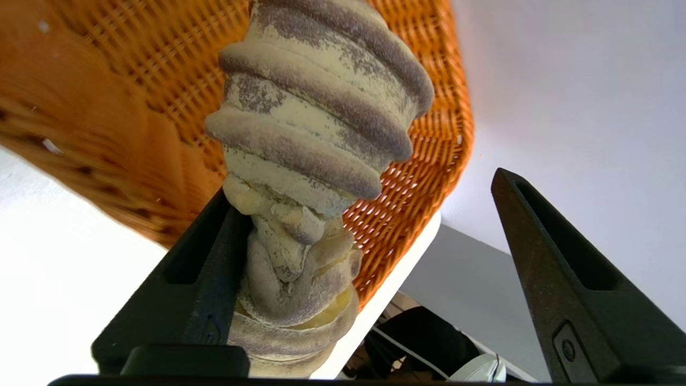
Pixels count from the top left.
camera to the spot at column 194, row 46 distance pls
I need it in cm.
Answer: 18.8 centimeters
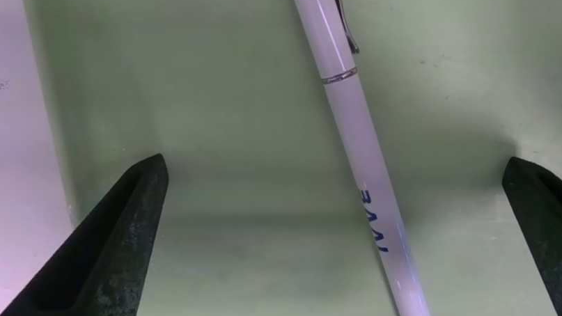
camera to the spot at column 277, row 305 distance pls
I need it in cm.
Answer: 14.0 centimeters
